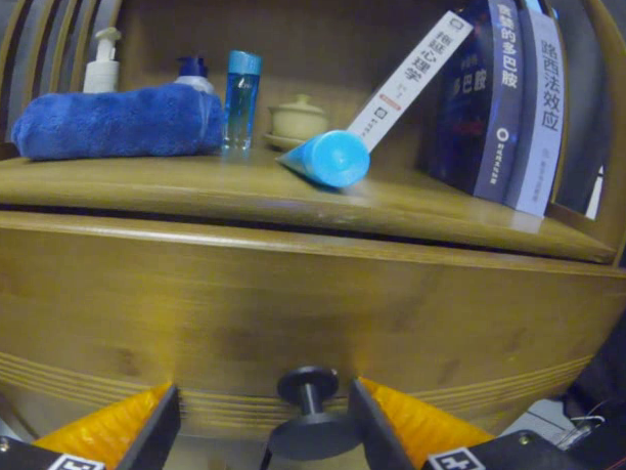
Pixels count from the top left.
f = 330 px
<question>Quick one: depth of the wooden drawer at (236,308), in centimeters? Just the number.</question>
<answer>12.3</answer>
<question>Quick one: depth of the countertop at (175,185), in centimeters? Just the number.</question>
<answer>13.8</answer>
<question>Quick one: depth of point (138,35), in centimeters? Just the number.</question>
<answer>36.7</answer>
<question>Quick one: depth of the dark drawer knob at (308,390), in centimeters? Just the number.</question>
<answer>13.1</answer>
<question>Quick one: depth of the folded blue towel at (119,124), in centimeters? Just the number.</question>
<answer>20.4</answer>
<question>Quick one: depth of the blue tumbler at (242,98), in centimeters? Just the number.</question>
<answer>37.0</answer>
